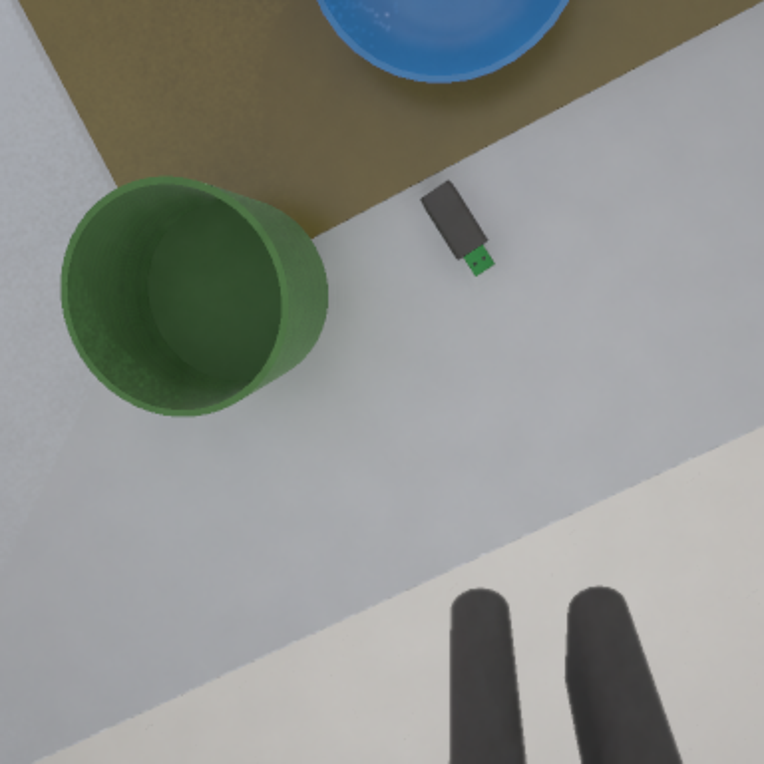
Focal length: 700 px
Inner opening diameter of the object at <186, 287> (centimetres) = 9.9 centimeters
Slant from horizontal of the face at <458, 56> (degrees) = 44 degrees
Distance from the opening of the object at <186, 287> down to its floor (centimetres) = 6.4 centimeters
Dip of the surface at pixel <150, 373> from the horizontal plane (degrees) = 88 degrees
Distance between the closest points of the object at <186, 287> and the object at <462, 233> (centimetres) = 6.1 centimeters
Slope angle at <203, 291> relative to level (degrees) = 0 degrees
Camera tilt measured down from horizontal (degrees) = 75 degrees
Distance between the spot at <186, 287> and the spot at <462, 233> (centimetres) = 15.1 centimeters
